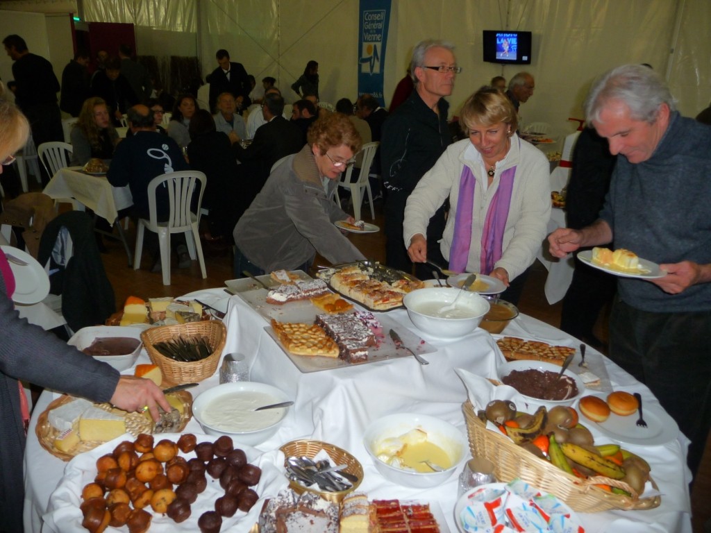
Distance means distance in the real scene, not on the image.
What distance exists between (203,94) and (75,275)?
1008 centimetres

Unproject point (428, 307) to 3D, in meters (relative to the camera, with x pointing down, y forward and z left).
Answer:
(0.14, 1.79, -0.25)

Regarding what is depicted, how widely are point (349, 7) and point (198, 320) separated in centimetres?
942

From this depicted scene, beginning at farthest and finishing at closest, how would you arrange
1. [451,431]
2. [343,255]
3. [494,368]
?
1. [343,255]
2. [494,368]
3. [451,431]

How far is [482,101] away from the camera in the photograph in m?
2.24

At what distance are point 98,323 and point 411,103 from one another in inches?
86.9

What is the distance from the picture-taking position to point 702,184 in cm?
181

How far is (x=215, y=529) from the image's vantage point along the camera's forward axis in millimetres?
1169

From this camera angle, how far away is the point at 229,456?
134 centimetres

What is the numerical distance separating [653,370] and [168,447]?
1.81 metres

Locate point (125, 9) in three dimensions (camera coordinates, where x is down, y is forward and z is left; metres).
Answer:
(-6.85, 14.02, 6.13)

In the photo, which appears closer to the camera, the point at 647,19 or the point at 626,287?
the point at 626,287

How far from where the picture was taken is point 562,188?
507 centimetres

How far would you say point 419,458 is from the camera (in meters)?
1.44

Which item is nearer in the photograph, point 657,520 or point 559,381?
point 657,520

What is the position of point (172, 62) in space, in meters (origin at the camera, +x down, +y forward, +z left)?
(-5.21, 13.43, 4.67)

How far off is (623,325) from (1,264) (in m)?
2.28

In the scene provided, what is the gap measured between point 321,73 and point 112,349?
1005 cm

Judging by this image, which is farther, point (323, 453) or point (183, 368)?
point (183, 368)

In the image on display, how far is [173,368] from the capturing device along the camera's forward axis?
1.73 meters

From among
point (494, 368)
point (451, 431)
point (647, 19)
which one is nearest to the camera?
point (451, 431)

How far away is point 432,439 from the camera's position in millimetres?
1496

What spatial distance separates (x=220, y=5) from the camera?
12.4m
